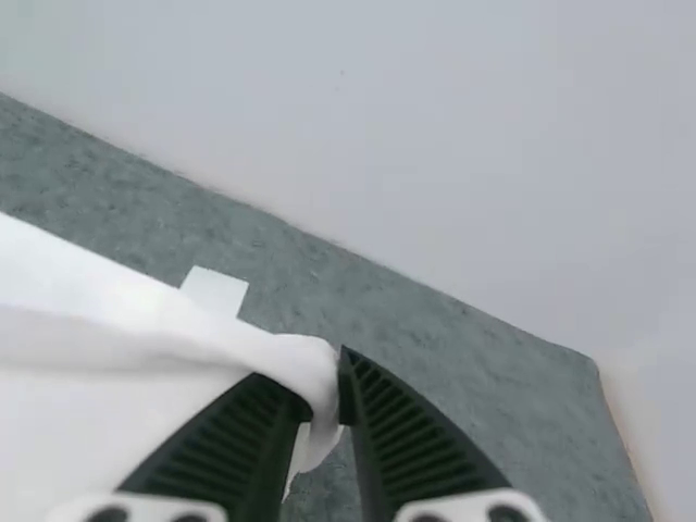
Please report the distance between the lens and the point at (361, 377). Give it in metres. 0.114
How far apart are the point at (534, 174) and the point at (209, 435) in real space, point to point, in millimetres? 360
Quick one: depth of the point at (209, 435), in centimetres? 9.1
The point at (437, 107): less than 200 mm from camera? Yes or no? No.
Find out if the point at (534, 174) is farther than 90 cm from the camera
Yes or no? No.
